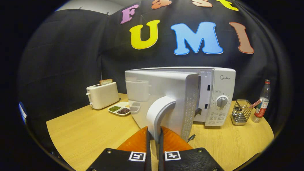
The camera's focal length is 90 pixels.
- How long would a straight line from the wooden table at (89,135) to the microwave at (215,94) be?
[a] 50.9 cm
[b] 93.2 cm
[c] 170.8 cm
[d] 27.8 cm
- [a] 50.9 cm
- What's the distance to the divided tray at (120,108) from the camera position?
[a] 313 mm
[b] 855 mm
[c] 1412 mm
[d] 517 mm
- [d] 517 mm
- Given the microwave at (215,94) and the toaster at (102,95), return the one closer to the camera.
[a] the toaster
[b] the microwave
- [b] the microwave
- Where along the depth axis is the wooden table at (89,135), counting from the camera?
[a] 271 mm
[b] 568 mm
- [a] 271 mm
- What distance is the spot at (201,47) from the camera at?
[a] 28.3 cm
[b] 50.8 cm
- [b] 50.8 cm
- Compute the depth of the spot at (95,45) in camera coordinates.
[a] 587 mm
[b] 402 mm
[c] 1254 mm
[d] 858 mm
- [d] 858 mm
